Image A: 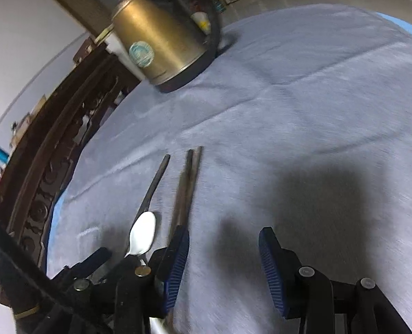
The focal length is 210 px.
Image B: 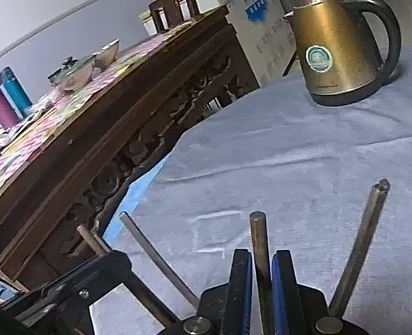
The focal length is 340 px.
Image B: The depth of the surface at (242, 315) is 88 mm.
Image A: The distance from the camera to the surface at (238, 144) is 212 mm.
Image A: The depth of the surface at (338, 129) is 154 mm.
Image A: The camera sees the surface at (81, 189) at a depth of 416 mm.
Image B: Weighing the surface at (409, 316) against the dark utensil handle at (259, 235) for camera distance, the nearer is the dark utensil handle at (259, 235).
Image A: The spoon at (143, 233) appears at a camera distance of 219 mm.
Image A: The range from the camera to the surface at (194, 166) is 232 mm.
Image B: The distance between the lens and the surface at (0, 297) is 1055 mm.
